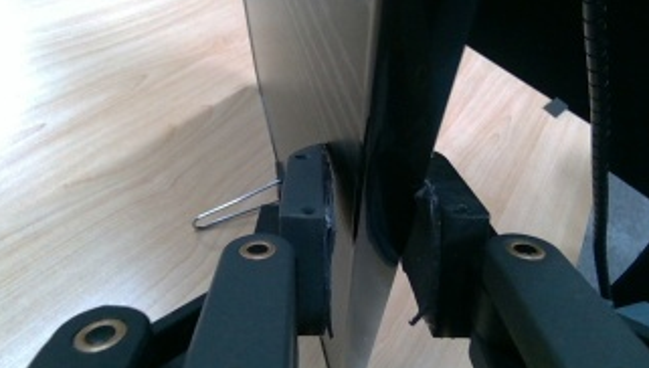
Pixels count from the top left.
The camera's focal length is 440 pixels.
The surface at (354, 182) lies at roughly 3.5 in from the camera.
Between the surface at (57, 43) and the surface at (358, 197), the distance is 15.7 in.
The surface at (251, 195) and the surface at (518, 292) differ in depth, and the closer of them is the surface at (518, 292).
